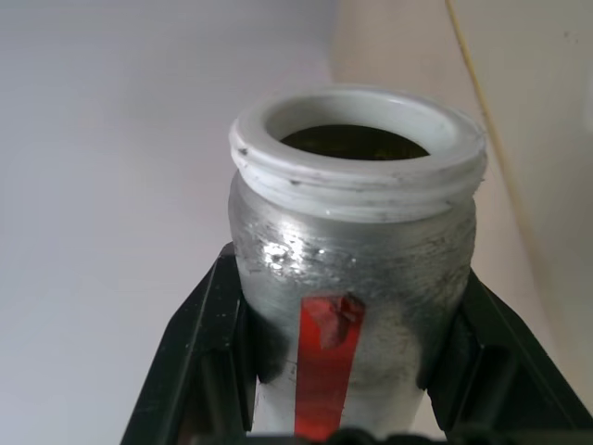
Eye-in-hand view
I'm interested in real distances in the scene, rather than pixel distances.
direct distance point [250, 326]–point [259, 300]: 1 centimetre
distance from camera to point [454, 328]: 7 centimetres
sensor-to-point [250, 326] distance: 7 centimetres
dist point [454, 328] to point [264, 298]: 4 centimetres
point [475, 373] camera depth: 6 centimetres
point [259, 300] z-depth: 6 centimetres
